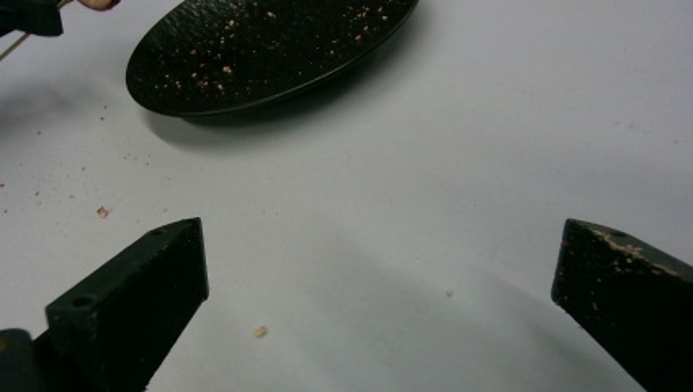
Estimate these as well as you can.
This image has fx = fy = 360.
The camera sees point (x=594, y=324) at a depth of 7.6 centimeters.
In camera coordinates, the plate seen at (x=270, y=41) has a depth of 24.2 centimeters.
The estimated depth of point (x=422, y=49) from the camera is 21.0 centimeters.
For point (x=172, y=20) versus point (x=64, y=286), closer to the camera is point (x=64, y=286).
Between point (x=64, y=286) and the plate seen at (x=270, y=41), the distance is 18.5 centimeters.
